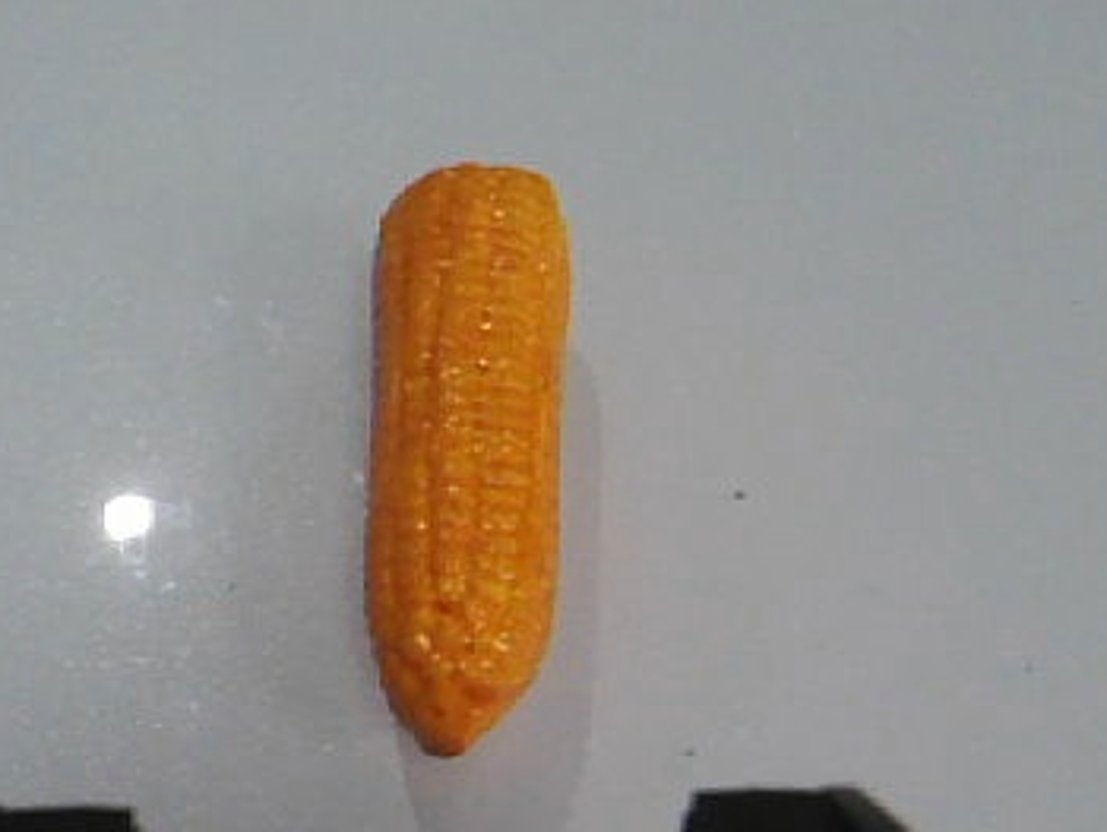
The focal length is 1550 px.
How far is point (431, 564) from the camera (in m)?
0.300
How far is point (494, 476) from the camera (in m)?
0.307
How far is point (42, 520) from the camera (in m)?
0.346
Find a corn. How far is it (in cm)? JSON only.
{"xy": [469, 260], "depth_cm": 32.8}
